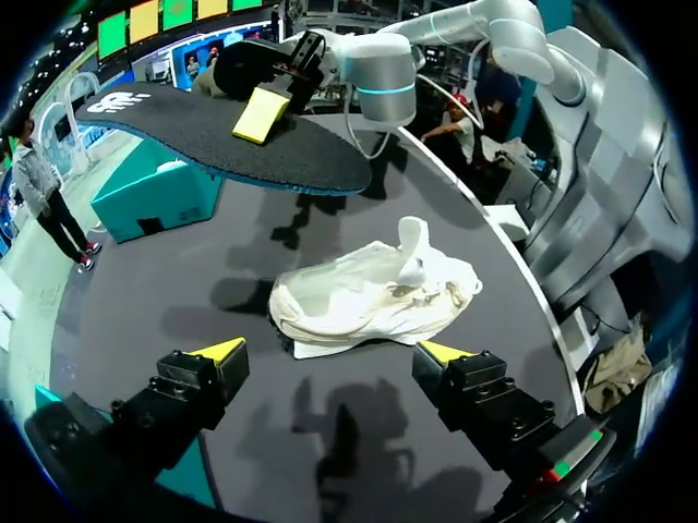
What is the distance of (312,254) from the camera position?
381 millimetres

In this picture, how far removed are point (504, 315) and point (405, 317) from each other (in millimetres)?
225

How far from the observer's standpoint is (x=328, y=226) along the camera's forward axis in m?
0.423

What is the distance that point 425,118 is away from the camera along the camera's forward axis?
226.1cm

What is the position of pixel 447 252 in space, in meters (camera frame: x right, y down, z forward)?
(0.198, -0.016, 0.400)

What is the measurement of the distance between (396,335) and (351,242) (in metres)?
0.186

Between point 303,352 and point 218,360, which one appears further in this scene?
point 303,352

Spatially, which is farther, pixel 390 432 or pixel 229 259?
pixel 229 259

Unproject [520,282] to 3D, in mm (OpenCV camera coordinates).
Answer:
(364, 44, 365)

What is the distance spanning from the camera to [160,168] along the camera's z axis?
1.798 ft

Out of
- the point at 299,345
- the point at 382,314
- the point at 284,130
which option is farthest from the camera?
the point at 299,345

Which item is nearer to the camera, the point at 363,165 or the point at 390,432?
the point at 363,165

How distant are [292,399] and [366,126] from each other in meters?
0.873

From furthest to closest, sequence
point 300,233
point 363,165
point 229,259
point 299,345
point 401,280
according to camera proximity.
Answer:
1. point 300,233
2. point 229,259
3. point 299,345
4. point 401,280
5. point 363,165

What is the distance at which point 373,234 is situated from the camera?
16.35 inches

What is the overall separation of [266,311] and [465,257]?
360 millimetres

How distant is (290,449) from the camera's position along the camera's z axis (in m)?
0.202

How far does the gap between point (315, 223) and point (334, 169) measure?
28.4 centimetres

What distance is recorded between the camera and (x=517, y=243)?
2.475 feet

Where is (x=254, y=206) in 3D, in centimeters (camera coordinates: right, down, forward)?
(-18.2, -11.4, 45.0)

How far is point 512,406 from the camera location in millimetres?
46

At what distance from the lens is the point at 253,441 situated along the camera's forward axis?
20.2 cm

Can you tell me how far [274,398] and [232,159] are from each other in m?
0.264
